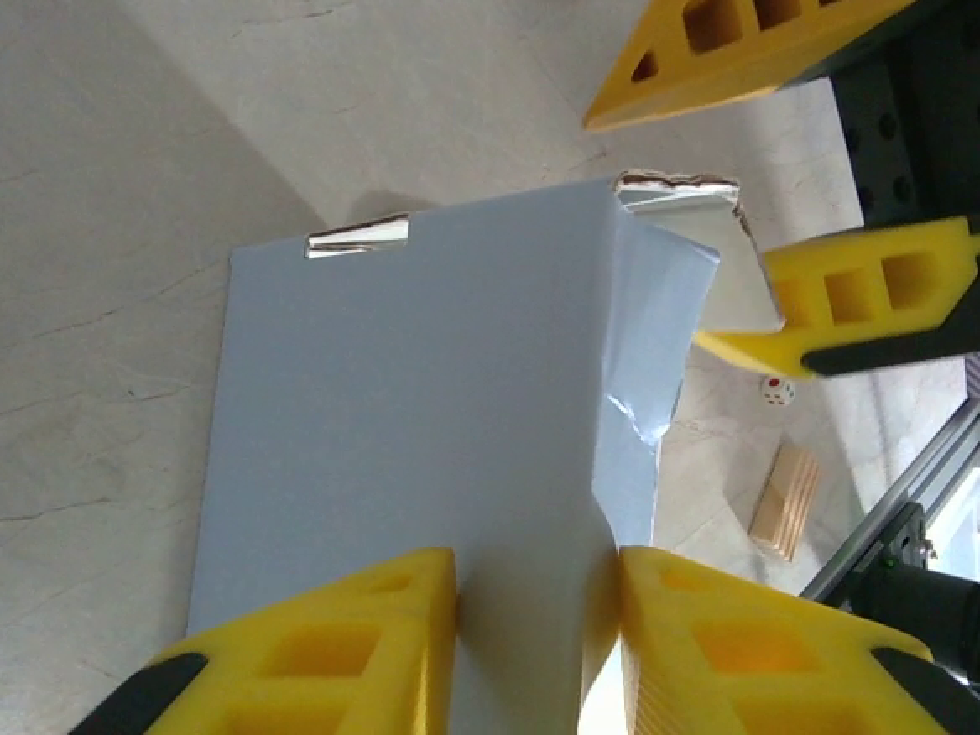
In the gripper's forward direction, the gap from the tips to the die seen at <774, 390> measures 9.8 inches.
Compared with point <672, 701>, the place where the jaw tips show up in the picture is higher.
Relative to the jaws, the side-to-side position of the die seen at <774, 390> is 5.4 inches right.
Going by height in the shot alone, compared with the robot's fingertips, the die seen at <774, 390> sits higher.
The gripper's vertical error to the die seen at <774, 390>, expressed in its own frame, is 4.6 inches down.
